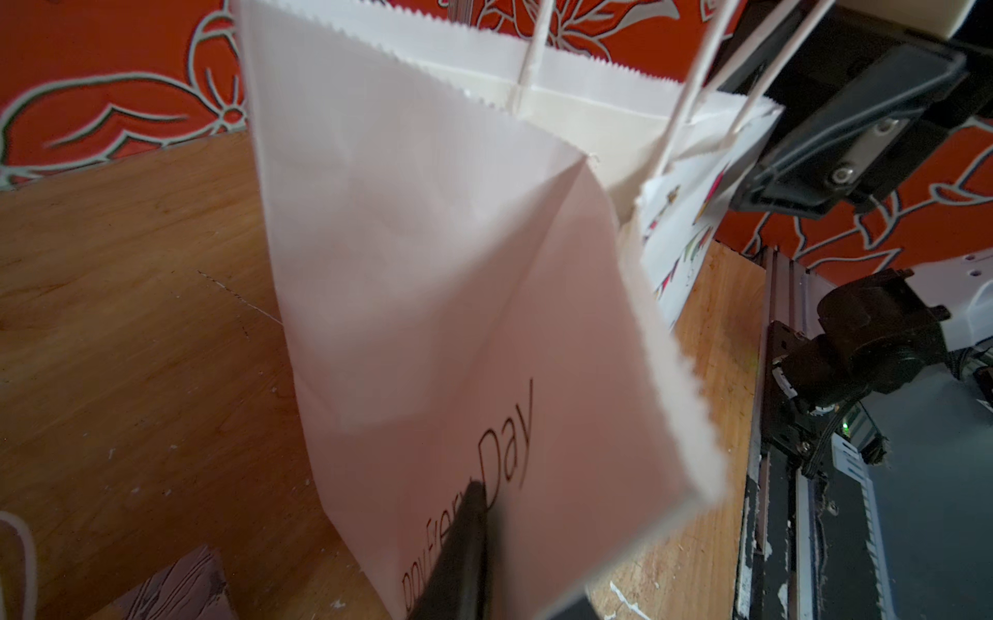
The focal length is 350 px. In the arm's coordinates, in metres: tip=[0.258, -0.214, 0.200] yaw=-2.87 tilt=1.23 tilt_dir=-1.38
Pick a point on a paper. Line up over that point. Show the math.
Paper: at (430, 268)
Spot straight below the gripper: (502, 496)
Offset right in the picture ≈ -0.027 m
Offset up in the picture ≈ 0.036 m
Picture right, in the arm's axes = (cos(yaw), sin(yaw)) = (cos(-2.87), sin(-2.87)) = (-0.963, -0.268)
Picture up, in the arm's axes = (-sin(yaw), cos(yaw)) = (0.268, -0.963)
Move = offset right × picture right + offset up × picture up = -0.027 × (-0.963, -0.268) + 0.036 × (0.268, -0.963) = (0.036, -0.027) m
Goal = tip + move = (0.258, -0.214) + (0.036, -0.027) = (0.294, -0.241) m
Length of the move = √(0.036² + (-0.027)²) = 0.045 m
Lined up already (within 0.02 m)? 0.045 ≥ 0.02, so no
